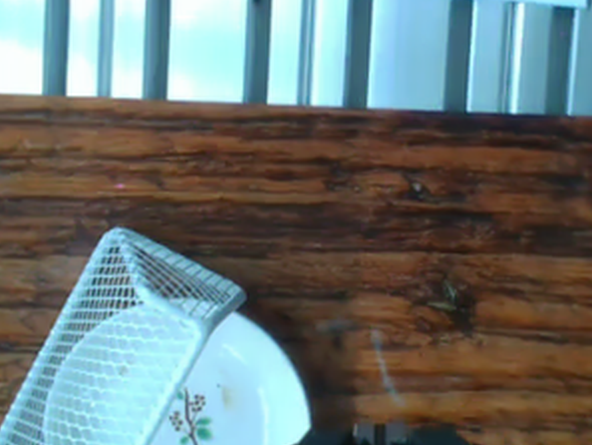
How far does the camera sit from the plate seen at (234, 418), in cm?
36.9
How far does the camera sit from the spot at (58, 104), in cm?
37.4
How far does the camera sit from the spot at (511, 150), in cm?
35.0
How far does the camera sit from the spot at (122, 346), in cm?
33.5
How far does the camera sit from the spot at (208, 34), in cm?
36.4
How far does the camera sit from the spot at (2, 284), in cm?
38.3
